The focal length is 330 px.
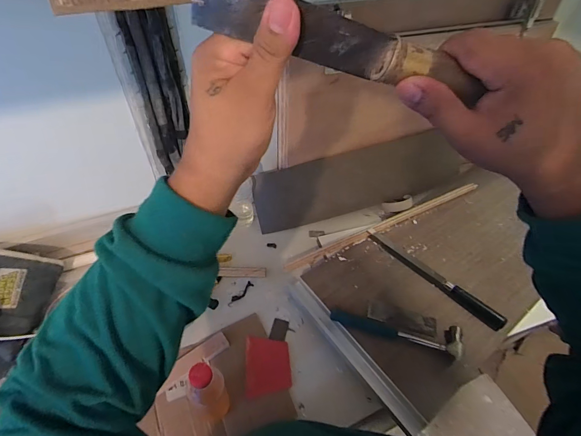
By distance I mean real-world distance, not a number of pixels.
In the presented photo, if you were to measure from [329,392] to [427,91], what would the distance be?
557mm

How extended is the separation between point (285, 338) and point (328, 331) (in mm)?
93

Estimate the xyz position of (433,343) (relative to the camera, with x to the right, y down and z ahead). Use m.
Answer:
(0.265, 0.233, 0.605)

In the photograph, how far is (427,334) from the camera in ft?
2.058

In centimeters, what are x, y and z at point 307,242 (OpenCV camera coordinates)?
(4.4, 6.2, 81.2)

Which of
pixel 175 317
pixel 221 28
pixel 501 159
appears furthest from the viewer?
pixel 175 317

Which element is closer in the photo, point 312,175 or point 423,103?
point 423,103

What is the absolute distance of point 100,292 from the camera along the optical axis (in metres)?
0.235

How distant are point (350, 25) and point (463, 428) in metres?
1.076

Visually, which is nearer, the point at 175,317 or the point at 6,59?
the point at 175,317

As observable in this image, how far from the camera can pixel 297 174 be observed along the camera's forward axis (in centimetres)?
80.2

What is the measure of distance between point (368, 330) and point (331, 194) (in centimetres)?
35.1

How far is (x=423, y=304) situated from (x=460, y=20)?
2.303ft

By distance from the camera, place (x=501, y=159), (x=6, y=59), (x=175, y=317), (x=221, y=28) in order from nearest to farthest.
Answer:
(x=221, y=28)
(x=501, y=159)
(x=175, y=317)
(x=6, y=59)

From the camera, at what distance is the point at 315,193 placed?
2.717 ft

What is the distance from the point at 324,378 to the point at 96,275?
1.642ft

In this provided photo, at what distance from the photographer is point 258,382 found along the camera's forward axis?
0.602 meters

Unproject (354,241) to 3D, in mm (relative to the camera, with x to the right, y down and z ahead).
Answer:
(152, 55, 773)

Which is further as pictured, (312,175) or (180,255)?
(312,175)

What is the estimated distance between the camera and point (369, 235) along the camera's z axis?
78.3 cm

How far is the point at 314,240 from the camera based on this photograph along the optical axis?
81.0 cm

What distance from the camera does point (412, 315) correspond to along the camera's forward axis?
2.146ft

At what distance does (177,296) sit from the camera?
0.812ft
